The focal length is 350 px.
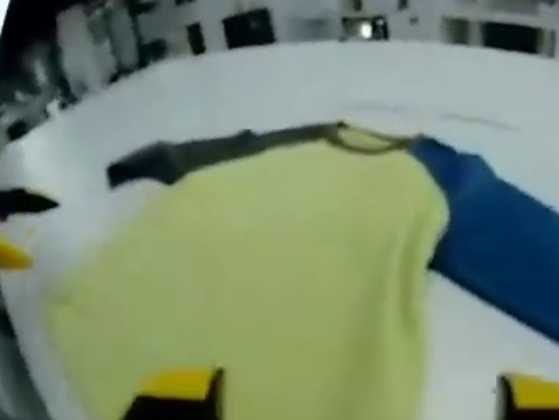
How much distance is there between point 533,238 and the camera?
8.93 inches

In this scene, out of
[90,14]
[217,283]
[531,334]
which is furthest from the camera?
[90,14]

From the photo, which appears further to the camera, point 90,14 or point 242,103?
point 90,14

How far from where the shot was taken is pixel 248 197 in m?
0.367

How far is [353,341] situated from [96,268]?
0.904 feet

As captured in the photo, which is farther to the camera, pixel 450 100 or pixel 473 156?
pixel 450 100

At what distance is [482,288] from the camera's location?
0.206m

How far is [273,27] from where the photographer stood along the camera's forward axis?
2580mm

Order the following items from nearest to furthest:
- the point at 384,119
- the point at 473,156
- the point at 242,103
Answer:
the point at 473,156 < the point at 384,119 < the point at 242,103

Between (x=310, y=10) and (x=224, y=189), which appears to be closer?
(x=224, y=189)

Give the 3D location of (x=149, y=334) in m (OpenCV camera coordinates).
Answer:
(-0.105, 0.095, 0.247)

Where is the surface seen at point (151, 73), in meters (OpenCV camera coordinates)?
(-0.654, -0.652, 1.528)

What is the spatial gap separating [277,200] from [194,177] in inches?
5.17

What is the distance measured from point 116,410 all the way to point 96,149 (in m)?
0.633

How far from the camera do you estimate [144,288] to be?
0.952 feet

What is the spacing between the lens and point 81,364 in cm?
23.3

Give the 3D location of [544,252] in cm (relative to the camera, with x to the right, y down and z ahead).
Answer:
(20.6, 3.4, 21.2)

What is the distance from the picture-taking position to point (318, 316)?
227 millimetres

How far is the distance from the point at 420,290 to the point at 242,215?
188 mm

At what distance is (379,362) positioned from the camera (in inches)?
7.30

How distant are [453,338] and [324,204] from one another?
178mm

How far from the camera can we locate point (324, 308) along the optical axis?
23.2 cm

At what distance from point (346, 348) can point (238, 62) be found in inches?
45.02
